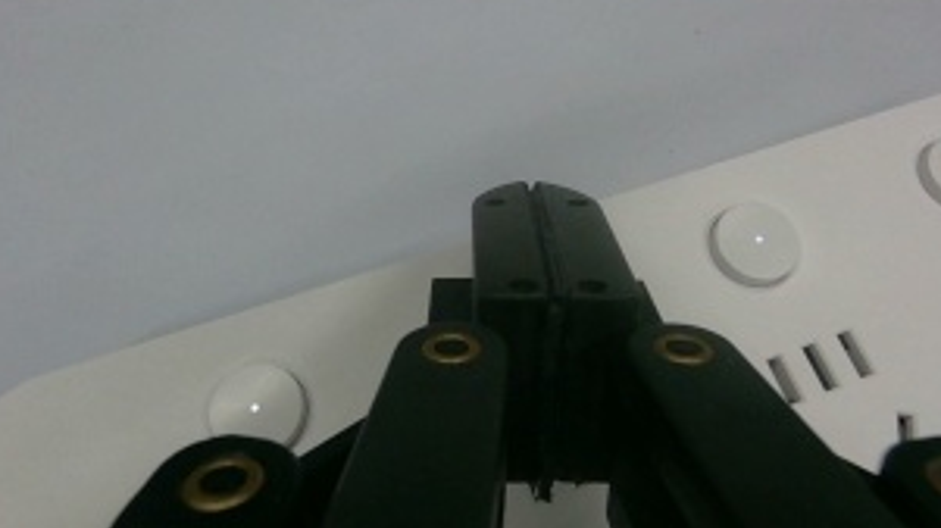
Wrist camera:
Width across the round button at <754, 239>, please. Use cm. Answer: about 1.5 centimetres
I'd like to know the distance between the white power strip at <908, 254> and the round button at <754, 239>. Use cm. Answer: about 2.7 centimetres
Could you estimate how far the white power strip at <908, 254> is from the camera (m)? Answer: about 0.114 metres
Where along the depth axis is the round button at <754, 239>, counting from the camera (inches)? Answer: about 4.4 inches
